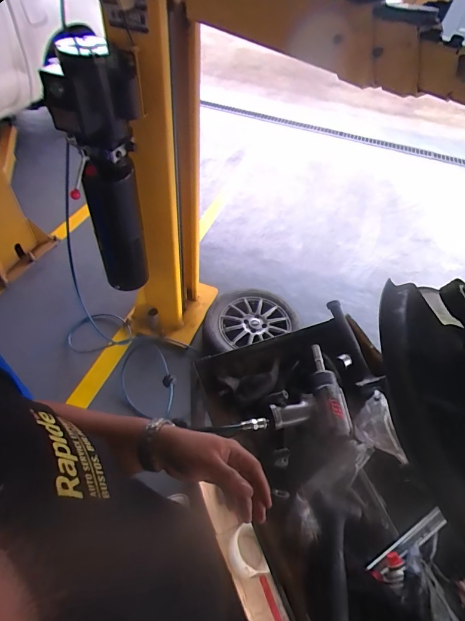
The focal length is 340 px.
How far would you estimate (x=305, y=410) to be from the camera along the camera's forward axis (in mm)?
762

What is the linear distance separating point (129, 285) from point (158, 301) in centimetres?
49.0

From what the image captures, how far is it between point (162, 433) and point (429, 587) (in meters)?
0.486

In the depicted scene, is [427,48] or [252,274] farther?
[252,274]

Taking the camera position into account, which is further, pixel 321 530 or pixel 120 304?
pixel 120 304

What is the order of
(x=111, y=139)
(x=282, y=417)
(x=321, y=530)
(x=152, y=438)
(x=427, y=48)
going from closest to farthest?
(x=152, y=438)
(x=427, y=48)
(x=321, y=530)
(x=282, y=417)
(x=111, y=139)

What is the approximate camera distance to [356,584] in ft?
1.866

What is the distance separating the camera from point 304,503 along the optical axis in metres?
0.645

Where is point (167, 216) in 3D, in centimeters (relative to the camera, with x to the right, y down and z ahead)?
(-30.0, -43.6, 157.8)

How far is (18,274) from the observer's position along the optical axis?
82.81 inches

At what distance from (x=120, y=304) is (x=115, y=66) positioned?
4.109 ft

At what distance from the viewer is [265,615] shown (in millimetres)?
1112

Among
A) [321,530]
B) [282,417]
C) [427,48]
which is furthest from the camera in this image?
[282,417]

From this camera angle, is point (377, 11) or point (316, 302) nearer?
point (377, 11)

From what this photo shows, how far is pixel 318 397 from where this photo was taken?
77.9 cm

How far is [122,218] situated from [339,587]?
1.133m

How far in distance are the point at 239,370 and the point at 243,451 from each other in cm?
41.8

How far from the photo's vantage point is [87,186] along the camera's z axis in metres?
1.139

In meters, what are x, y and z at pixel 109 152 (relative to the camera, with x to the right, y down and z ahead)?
(-0.376, -0.481, 1.038)

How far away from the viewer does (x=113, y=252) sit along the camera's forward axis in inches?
51.75

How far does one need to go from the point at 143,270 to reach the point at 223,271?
3.116 feet

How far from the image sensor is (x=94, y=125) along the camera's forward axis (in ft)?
3.157

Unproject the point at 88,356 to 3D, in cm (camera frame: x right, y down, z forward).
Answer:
(-73.8, 23.5, 174.9)
